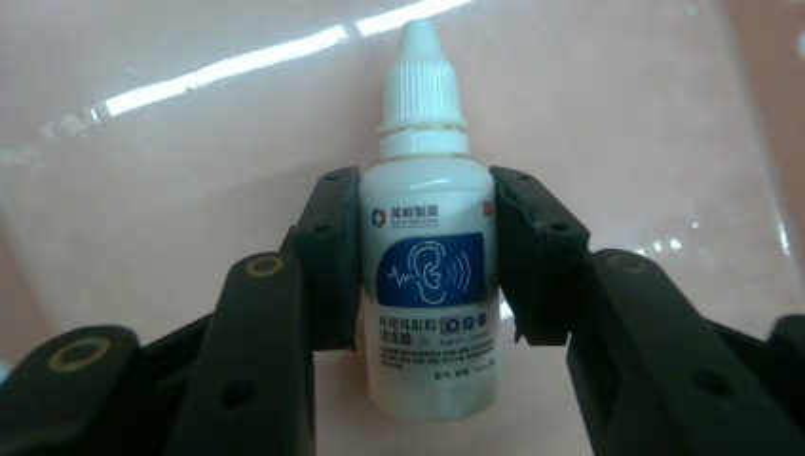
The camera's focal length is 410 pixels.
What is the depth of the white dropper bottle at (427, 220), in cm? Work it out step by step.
Actual size ≈ 2.5 cm
Edge pixels: (362, 223), (493, 218)
Size in the image = sqrt((493 - 362)^2 + (223 - 218)^2) = 131 px
Distance = focal length * actual size / size in the image = 410 * 2.5 / 131 = 7.8 cm
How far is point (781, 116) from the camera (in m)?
0.11
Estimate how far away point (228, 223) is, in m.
0.10
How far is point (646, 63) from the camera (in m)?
0.11
